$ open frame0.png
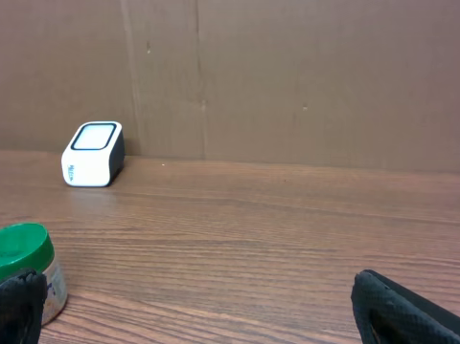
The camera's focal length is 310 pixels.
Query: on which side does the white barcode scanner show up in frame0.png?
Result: left
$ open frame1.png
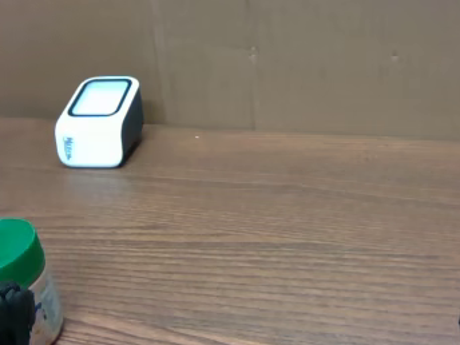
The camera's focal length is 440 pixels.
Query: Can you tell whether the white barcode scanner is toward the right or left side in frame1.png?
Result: left
